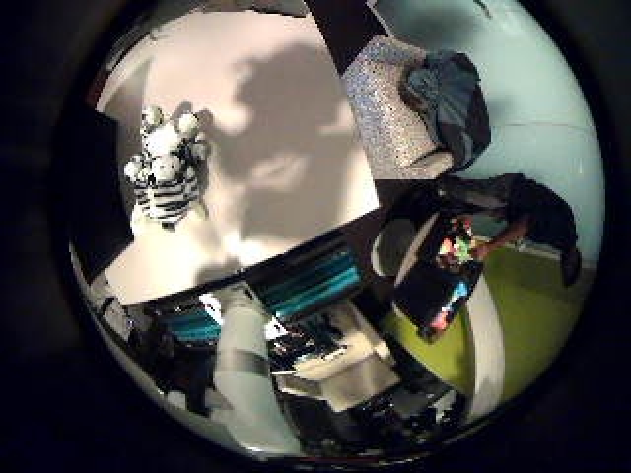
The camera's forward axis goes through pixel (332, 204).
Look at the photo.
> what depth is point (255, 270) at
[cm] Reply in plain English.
From where the picture was taken, point (255, 270) is about 26.7 centimeters away.
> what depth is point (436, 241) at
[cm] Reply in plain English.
From where the picture was taken, point (436, 241) is about 73.8 centimeters away.
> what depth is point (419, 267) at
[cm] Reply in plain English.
From where the picture was taken, point (419, 267) is about 78.1 centimeters away.
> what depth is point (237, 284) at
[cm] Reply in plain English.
From where the picture was taken, point (237, 284) is about 23.9 centimeters away.
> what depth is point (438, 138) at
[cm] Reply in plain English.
From where the picture was taken, point (438, 138) is about 80.4 centimeters away.
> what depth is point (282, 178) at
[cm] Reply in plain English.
From where the picture was taken, point (282, 178) is about 23.0 centimeters away.
